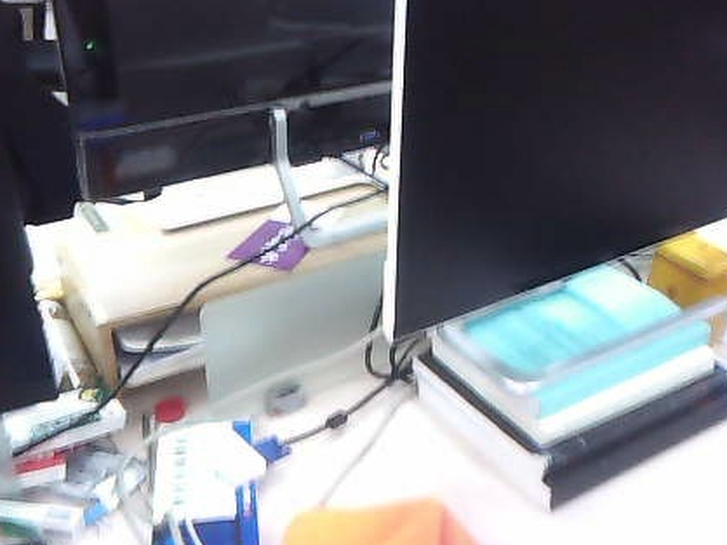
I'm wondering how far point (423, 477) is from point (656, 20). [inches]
18.8 in

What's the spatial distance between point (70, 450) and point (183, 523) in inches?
6.7 in

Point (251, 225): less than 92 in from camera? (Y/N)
Y

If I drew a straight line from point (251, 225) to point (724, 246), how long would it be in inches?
22.8 in

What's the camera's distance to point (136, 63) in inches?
32.1 in

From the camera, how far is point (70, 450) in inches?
31.5 in

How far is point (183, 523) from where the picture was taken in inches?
28.0 in

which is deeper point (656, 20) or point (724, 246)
point (724, 246)

